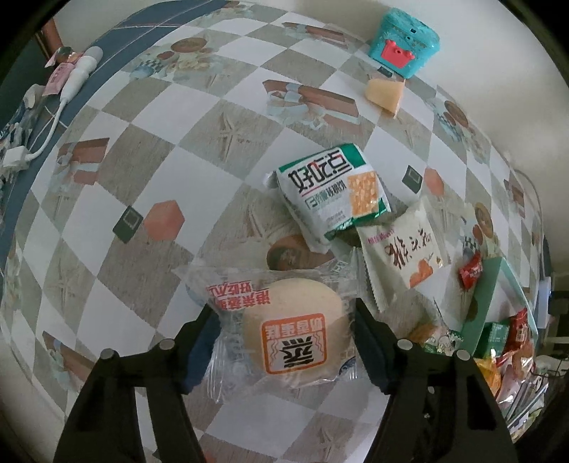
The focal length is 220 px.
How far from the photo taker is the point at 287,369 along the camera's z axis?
9.2 centimetres

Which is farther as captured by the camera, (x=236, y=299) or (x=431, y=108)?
(x=431, y=108)

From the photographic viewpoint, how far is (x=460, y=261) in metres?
0.167

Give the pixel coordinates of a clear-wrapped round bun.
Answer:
(295, 328)

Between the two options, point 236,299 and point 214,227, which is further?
point 214,227

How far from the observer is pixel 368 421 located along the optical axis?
132mm

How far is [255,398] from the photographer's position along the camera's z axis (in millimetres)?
126

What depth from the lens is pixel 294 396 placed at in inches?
5.10

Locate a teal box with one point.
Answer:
(405,43)

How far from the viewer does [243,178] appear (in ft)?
0.487

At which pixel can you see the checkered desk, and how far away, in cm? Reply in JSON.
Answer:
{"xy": [107, 221], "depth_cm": 12.8}

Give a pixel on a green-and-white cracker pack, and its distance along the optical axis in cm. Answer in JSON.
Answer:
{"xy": [331, 194], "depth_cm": 12.8}

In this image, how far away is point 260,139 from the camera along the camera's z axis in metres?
0.155

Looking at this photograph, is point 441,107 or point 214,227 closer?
point 214,227

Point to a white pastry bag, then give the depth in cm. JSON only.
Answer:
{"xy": [409, 249], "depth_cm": 13.8}

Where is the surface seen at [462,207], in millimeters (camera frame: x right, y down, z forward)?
(195, -41, 177)

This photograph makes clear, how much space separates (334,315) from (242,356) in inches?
1.95

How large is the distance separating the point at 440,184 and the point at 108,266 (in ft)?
1.007

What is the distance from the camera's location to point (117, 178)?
0.440 ft

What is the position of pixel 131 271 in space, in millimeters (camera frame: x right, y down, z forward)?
(-108, 19, 127)

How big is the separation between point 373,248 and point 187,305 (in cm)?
12.8

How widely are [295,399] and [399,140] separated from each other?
24.4 centimetres
